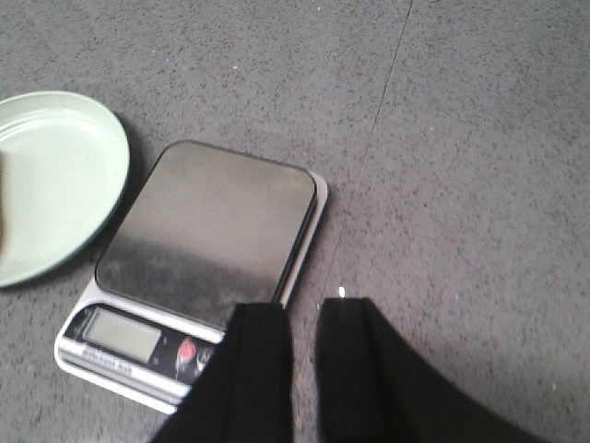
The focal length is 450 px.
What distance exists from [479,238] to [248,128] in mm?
227

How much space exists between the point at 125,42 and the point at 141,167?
17.0 centimetres

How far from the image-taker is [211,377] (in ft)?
0.284

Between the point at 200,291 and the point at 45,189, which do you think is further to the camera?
the point at 45,189

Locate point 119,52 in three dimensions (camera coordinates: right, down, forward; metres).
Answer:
(-0.187, -0.171, 0.494)

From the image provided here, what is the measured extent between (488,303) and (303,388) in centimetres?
14.9

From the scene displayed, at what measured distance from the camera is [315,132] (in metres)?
0.426

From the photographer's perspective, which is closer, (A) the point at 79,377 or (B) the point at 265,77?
(A) the point at 79,377

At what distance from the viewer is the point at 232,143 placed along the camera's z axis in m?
0.425

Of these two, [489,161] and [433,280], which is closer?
[433,280]

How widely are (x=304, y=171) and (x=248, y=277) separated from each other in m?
0.096

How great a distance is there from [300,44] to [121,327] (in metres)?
0.327

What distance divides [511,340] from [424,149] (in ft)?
0.566

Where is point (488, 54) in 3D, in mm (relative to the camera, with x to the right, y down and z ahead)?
(194, -154, 454)

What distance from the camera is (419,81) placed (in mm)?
445

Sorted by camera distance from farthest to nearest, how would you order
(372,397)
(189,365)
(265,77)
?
(265,77), (189,365), (372,397)

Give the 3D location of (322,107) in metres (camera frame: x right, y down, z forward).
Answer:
(0.029, -0.100, 0.439)

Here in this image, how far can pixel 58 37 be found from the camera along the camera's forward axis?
0.513 metres

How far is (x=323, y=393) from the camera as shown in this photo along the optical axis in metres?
0.079

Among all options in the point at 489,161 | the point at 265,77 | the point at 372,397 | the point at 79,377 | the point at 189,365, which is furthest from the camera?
the point at 265,77

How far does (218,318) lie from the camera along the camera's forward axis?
312 millimetres

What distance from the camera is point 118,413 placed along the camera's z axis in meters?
0.323

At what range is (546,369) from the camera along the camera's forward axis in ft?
1.031
